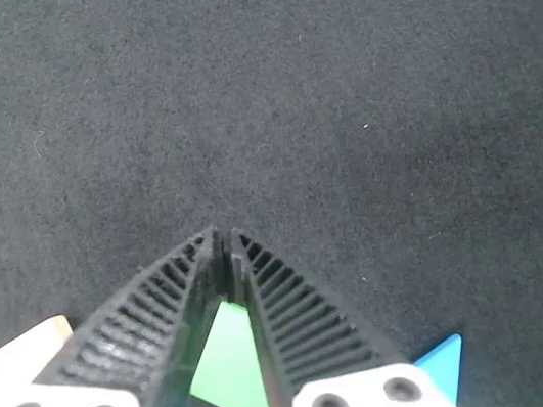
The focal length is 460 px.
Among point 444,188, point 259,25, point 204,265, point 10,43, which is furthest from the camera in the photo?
point 10,43

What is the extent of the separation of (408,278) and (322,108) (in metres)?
0.073

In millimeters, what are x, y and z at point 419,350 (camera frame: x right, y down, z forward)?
(52, 52, 168)

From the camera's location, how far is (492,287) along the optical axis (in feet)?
0.545

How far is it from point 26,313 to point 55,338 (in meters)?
0.022

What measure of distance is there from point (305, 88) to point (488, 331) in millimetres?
112

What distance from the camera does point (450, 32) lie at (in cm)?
17.9

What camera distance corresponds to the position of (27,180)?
20.9 cm

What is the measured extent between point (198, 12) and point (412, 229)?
5.07 inches

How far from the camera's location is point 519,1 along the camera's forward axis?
0.175m

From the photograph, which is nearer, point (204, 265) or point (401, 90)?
point (204, 265)

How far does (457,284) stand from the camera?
16.8cm

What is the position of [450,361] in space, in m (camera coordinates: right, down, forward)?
(0.059, 0.052, 0.159)

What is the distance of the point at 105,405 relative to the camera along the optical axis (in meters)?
0.073

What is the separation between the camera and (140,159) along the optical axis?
0.199 meters

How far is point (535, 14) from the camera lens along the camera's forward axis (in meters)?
0.173

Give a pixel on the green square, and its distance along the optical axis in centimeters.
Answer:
[229,362], 17.2 centimeters

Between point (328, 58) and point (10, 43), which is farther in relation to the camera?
point (10, 43)
